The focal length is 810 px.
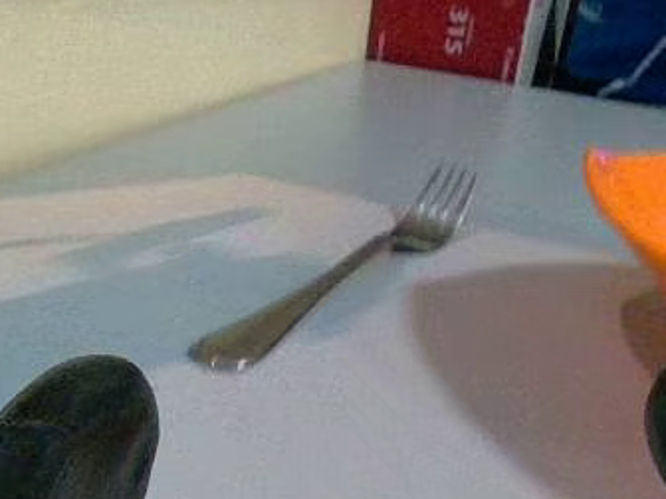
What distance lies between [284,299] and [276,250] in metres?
0.051

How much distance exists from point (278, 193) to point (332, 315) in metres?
0.139

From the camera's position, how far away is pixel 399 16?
85.4cm

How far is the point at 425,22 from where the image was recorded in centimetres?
85.4

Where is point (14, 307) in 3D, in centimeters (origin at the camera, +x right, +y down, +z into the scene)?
(-10.8, 2.0, 27.4)

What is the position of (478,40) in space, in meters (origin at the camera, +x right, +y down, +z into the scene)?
(0.149, -0.212, 0.838)

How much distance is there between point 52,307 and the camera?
277mm

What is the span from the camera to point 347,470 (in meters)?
0.208

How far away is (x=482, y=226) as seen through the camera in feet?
1.281

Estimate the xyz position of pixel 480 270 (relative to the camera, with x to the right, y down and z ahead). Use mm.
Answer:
(63, 9, 340)

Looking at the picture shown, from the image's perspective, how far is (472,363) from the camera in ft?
0.872

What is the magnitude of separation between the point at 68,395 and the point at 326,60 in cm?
71.7

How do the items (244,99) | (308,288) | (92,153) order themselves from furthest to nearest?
(244,99) > (92,153) > (308,288)

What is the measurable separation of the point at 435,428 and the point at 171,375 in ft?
0.264

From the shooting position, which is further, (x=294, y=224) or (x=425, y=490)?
(x=294, y=224)

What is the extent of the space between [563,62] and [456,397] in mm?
720

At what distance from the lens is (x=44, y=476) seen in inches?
2.67

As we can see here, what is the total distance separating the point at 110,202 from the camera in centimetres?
38.3

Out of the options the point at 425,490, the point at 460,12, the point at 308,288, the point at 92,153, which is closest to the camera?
the point at 425,490

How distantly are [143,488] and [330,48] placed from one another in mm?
711

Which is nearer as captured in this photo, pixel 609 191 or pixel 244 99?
pixel 609 191

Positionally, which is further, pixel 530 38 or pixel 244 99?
pixel 530 38

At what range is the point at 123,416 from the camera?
87 millimetres
